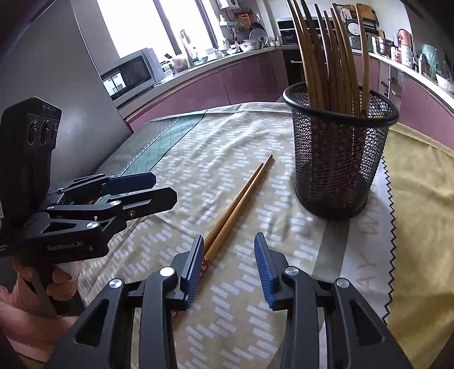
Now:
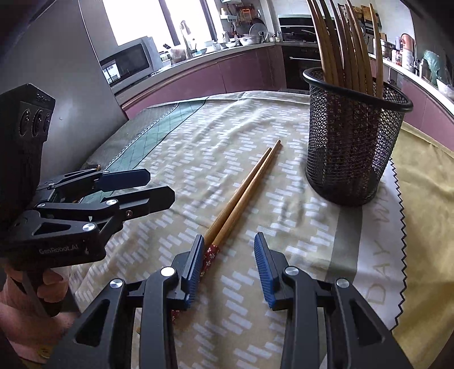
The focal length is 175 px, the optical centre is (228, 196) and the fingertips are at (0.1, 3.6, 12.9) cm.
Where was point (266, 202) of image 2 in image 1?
[254, 218]
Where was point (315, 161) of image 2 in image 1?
[301, 178]
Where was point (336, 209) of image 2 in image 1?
[322, 223]
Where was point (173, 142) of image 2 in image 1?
[173, 159]
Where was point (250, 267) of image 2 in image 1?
[237, 278]
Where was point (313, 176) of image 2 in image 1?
[300, 191]
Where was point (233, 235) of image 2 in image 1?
[223, 249]
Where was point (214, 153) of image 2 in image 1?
[210, 169]
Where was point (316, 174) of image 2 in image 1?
[302, 190]
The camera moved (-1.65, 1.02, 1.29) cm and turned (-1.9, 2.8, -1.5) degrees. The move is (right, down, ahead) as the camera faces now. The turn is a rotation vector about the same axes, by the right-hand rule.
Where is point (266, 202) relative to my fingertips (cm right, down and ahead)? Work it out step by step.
Same point in image 1: (254, 218)
Lens distortion: small
With the camera's turn undone = (254, 218) rotated by (1.9, -2.8, 1.5) degrees = (245, 213)
Shift in x = 245 - 266 = -21 px
Pixels from centre = 245 - 228 = 17 px
Depth = (focal length * move right - pixels from centre * move ahead) / shift = (175 * (-1.65) - 17 * 1.29) / (-21) = (-288.75 - 21.93) / (-21) = -310.68 / (-21) = 14.8 cm
Right of the camera = (x - centre x) * depth / focal length = (266 - 228) * 14.8 / 175 = 3.2 cm
Down from the camera = (y - centre y) * depth / focal length = (202 - 196) * 14.8 / 175 = 0.5 cm
Offset = (right, down, depth) - fingertips = (3.2, 0.5, 14.8) - (0.1, 3.6, 12.9) = (3.1, -3.1, 1.9) cm
Is that point where the fingertips would close? no
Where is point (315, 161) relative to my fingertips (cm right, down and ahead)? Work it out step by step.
Same point in image 1: (301, 178)
Lens distortion: too large to triangulate
Depth: about 13.1 cm
Right of the camera: about 7.3 cm
Down from the camera: about -2.9 cm
Offset = (right, down, depth) - fingertips = (7.3, -2.9, 13.1) - (0.1, 3.6, 12.9) = (7.2, -6.5, 0.2) cm
Is that point where the fingertips would close? no
